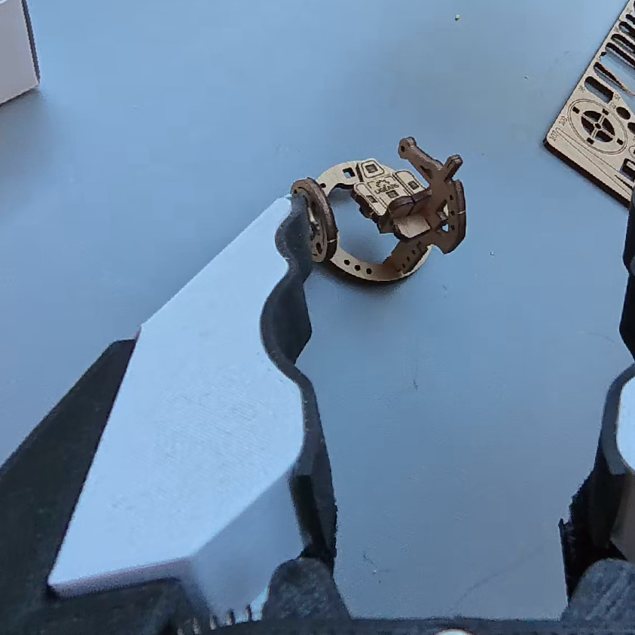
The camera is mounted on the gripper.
Prompt: What distance separates point [556, 364] from the camera?
Response: About 0.183 metres

Prompt: Which is farther from the spot the photo was taken from, point [549, 105] or point [64, 333]?
Response: Point [549, 105]

Prompt: Is it point [579, 65] or point [198, 50] that's closer to the camera?
Response: Point [198, 50]

Prompt: Camera-wise, point [521, 59] or point [177, 245], which is closer?
Response: Point [177, 245]

Prompt: Please compute the straight-line distance between point [198, 50] and point [64, 333].
Response: About 0.101 metres

